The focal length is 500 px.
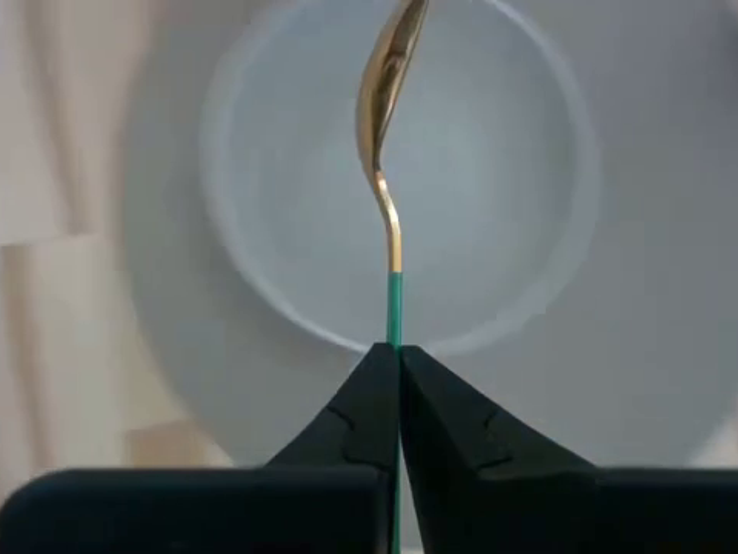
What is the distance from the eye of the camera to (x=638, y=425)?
273mm

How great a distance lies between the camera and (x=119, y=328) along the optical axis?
231mm

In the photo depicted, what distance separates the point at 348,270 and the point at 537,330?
4.15 inches

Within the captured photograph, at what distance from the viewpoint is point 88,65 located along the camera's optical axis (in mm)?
233

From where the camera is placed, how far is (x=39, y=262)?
8.91 inches

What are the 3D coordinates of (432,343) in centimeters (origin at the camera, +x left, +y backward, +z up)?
(-3.2, -25.2, -3.4)

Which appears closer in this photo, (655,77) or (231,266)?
(231,266)

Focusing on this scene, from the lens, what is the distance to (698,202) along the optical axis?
0.930ft

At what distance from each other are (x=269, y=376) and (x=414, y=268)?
0.089 m

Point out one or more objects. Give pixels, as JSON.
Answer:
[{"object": "gold spoon", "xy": [388, 108]}]

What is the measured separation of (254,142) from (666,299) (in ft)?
0.771

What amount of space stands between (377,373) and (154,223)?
18.5cm

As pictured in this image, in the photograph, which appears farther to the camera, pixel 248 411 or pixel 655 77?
pixel 655 77

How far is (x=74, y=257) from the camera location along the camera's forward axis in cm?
22.9

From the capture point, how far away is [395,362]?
0.095 m

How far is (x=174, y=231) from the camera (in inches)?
9.33

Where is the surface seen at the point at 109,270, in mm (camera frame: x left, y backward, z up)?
(123, -232, 3)
